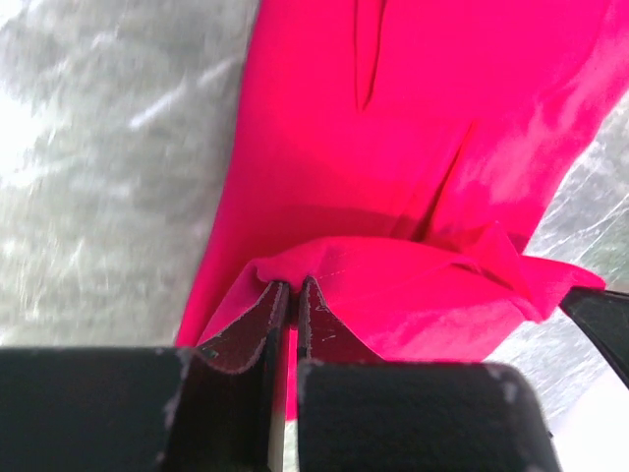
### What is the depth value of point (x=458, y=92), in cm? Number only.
17.6

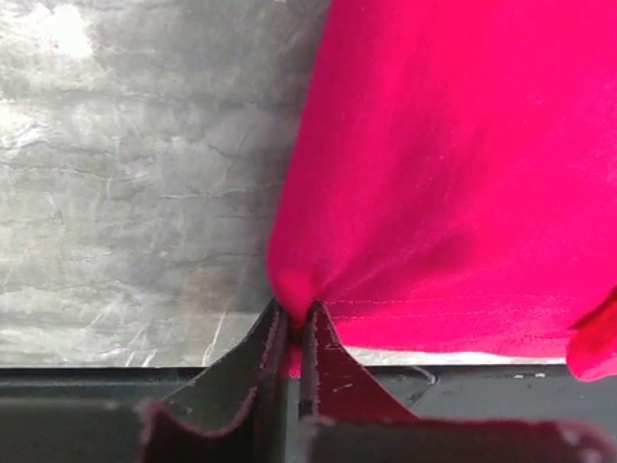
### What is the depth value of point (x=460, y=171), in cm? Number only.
12.1

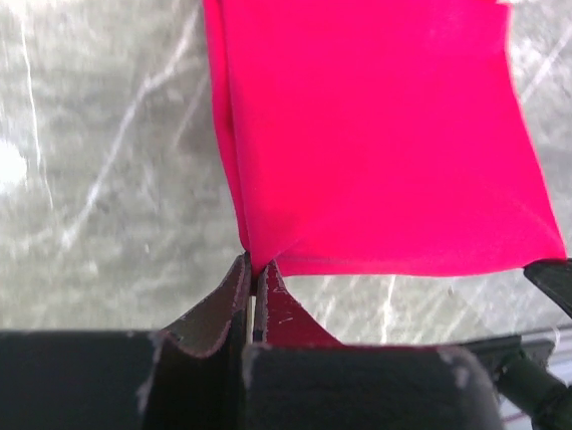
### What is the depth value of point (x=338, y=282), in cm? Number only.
34.6

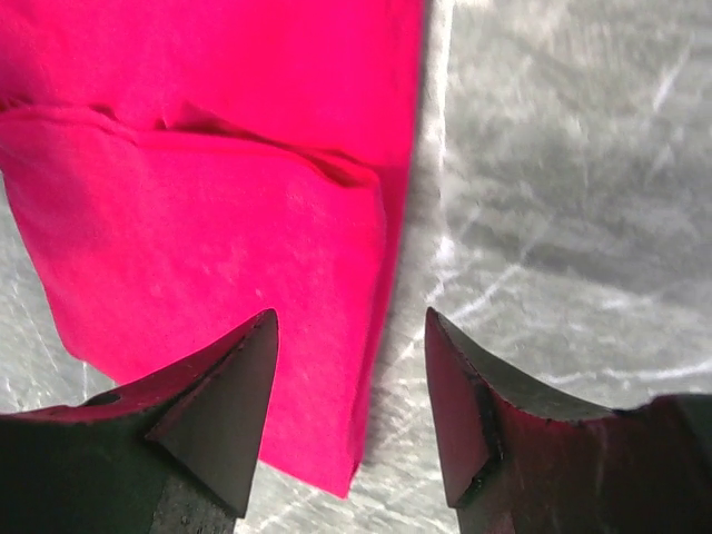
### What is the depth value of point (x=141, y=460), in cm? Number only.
6.0

